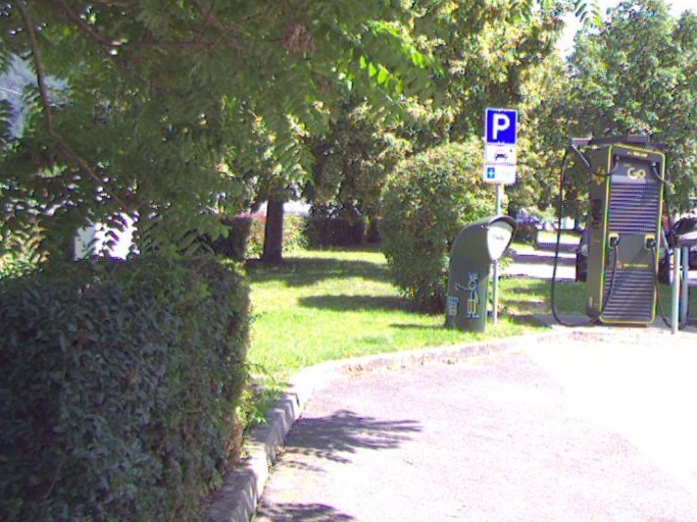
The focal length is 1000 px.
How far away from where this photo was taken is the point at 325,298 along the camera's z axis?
44.4 ft

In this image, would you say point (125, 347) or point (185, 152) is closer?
point (125, 347)

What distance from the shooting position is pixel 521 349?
10.8 meters

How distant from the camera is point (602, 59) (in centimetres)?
3018

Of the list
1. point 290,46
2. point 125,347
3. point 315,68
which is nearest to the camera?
point 125,347

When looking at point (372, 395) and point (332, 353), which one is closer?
point (372, 395)

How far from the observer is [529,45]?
16.4 meters

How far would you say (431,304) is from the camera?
13344mm

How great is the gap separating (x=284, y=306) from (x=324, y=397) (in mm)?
3958

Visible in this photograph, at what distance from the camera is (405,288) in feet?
44.7

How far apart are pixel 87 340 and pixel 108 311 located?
138 millimetres

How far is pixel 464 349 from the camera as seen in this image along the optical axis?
35.1 ft

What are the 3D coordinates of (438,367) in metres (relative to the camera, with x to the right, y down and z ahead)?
(0.86, 0.97, 9.56)

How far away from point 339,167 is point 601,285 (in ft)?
18.1

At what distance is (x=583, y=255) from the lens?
1254 centimetres

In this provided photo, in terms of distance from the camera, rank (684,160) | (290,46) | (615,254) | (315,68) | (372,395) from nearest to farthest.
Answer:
(290,46) < (315,68) < (372,395) < (615,254) < (684,160)

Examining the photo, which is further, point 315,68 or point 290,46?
point 315,68

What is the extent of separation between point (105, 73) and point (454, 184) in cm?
717

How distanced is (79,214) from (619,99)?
27.0 meters

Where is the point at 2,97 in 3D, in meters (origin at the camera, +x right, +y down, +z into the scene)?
(-2.03, -0.92, 5.96)

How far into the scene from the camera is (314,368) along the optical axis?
8.95 metres

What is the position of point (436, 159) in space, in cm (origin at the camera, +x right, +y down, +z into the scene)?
(113, -125, 1284)

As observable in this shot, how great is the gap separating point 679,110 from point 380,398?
89.8ft
